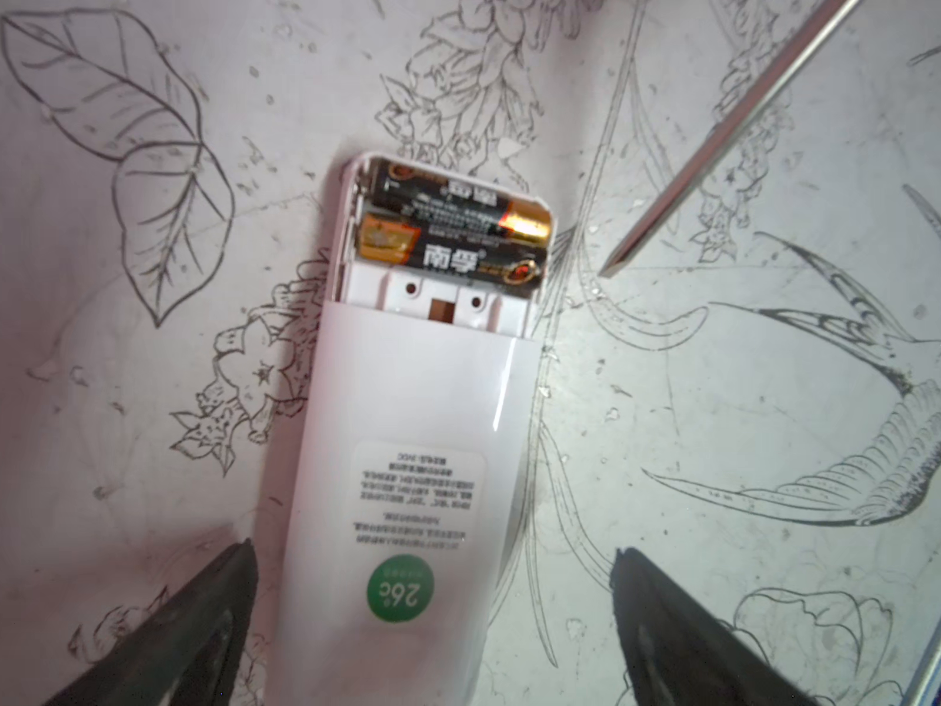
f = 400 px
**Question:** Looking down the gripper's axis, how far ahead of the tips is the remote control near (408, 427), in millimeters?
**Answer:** 11mm

